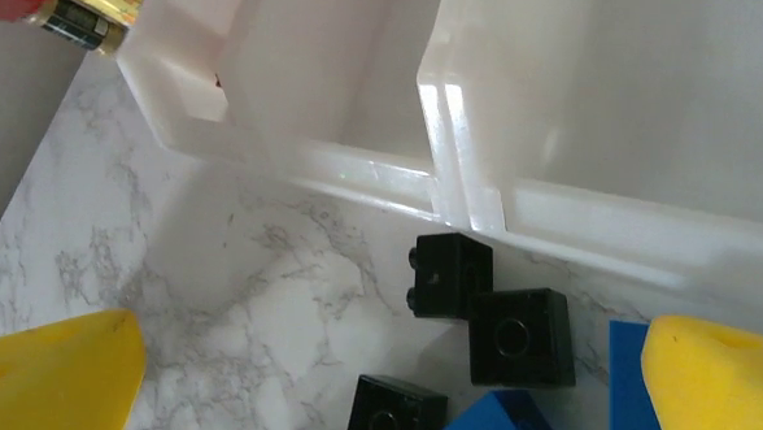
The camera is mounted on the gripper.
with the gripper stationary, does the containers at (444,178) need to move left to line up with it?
Yes.
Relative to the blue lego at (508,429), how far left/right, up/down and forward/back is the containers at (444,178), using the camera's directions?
Left 18 millimeters, up 77 millimeters, forward 25 millimeters.
